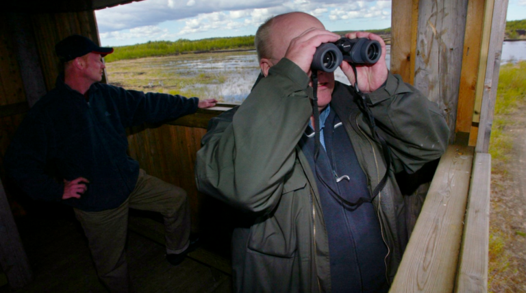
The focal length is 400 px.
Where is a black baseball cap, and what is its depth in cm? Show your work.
Position in the image: (78, 48)
Endpoints: (55, 48), (112, 48)
Apparent size = 112 - 55 = 57 px
Real size ~ 23.7 cm
Depth = focal length * real size / apparent size = 400 * 23.7 / 57 = 166.3 cm
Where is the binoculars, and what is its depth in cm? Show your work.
Position in the image: (346, 53)
Endpoints: (312, 59), (381, 47)
Apparent size = sqrt((381 - 312)**2 + (59 - 47)**2) = 70 px
Real size ~ 17.5 cm
Depth = focal length * real size / apparent size = 400 * 17.5 / 70 = 100.0 cm
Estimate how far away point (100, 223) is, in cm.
167.4
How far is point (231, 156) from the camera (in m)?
0.94
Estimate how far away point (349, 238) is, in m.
1.04
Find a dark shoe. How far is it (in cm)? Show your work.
Position in the image: (183, 255)
Endpoints: (170, 263), (198, 239)
Apparent size = sqrt((198 - 170)**2 + (263 - 239)**2) = 37 px
Real size ~ 18.6 cm
Depth = focal length * real size / apparent size = 400 * 18.6 / 37 = 201.1 cm
